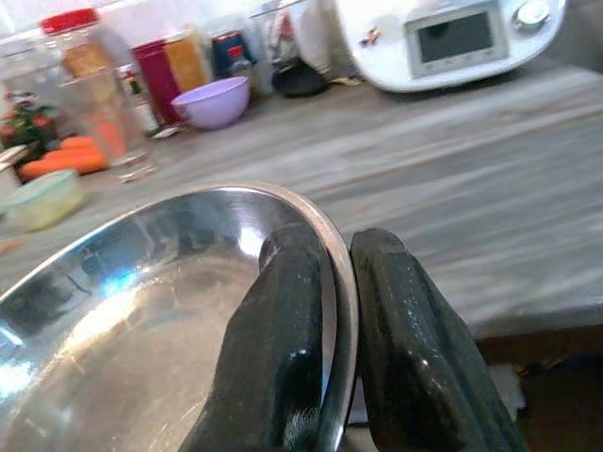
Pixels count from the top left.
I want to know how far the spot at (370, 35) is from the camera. roughly 505 mm
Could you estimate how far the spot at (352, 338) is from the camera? roughly 74 mm
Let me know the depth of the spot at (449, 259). roughly 235 mm
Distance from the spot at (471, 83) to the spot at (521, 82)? roughly 62 mm
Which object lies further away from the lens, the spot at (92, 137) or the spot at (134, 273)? the spot at (92, 137)
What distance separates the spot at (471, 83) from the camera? roughly 511 mm
